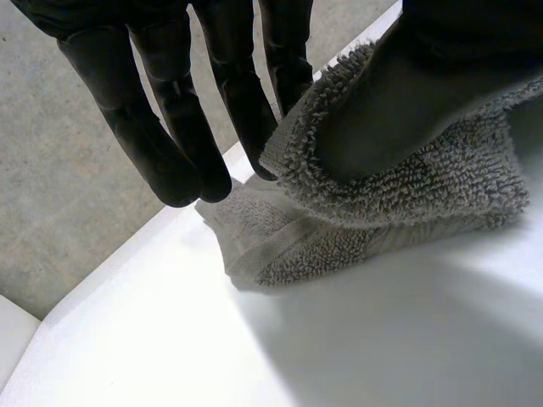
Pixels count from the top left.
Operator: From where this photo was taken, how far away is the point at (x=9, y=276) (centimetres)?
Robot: Approximately 60.4 cm.
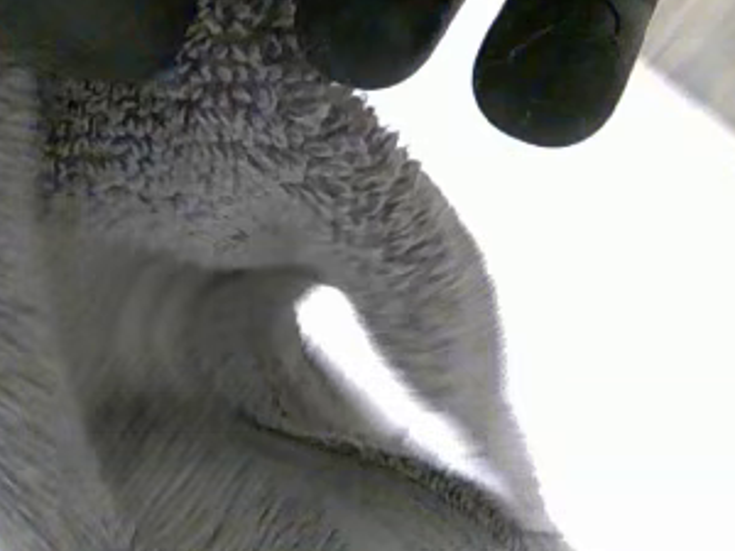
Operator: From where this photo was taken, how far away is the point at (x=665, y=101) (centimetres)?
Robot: Approximately 67.5 cm.
